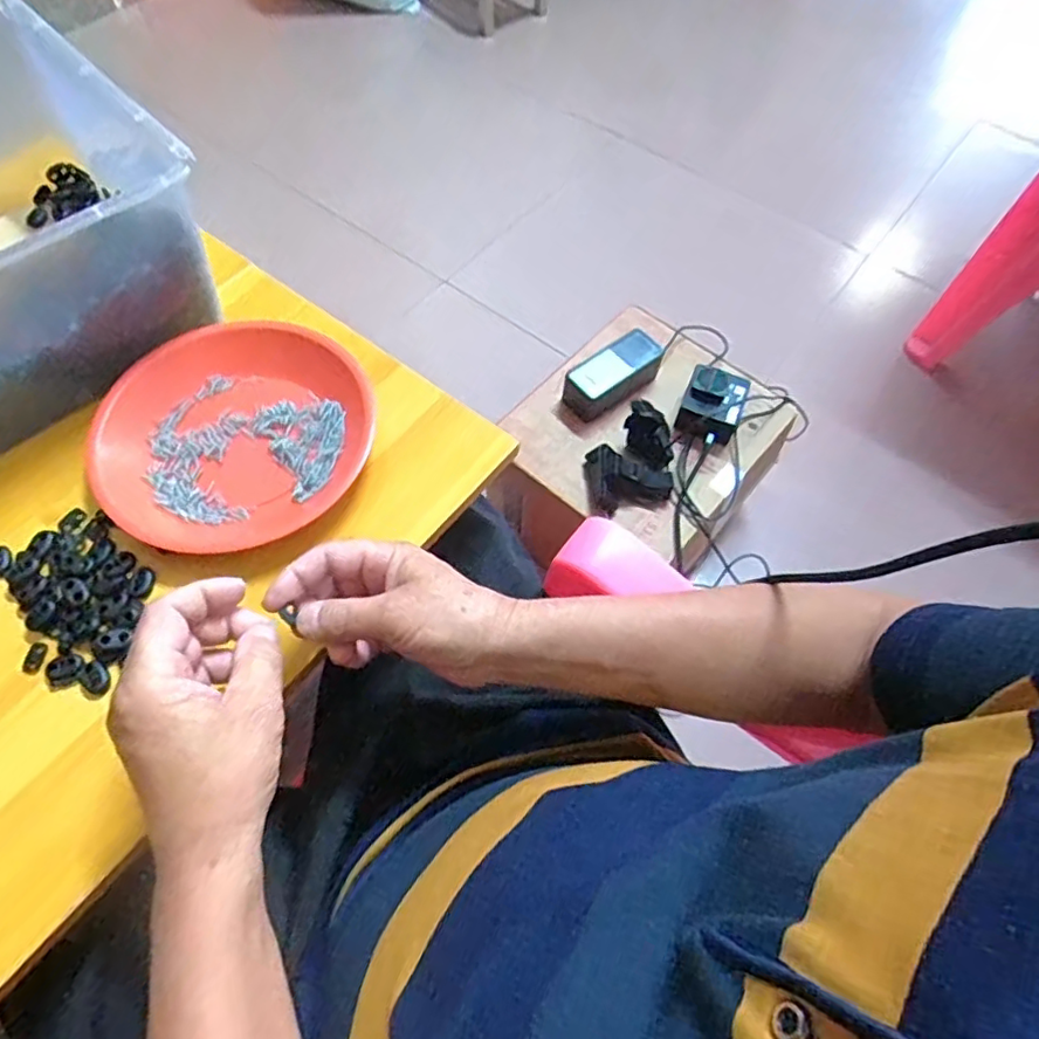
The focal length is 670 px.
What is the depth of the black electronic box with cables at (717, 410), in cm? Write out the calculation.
Edges: (724, 369), (701, 438)
Actual span: about 8.9 cm
Span in the image = sqrt((724 - 701)^2 + (438 - 369)^2) = 73 px
Distance from the camera = focal length * actual span / span in the image = 670 * 8.9 / 73 = 81.7 cm
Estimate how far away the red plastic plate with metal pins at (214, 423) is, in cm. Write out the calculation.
Edges: (87, 438), (373, 438)
Actual span: about 20.8 cm
Span in the image = 373 - 87 = 286 px
Distance from the camera = focal length * actual span / span in the image = 670 * 20.8 / 286 = 48.7 cm
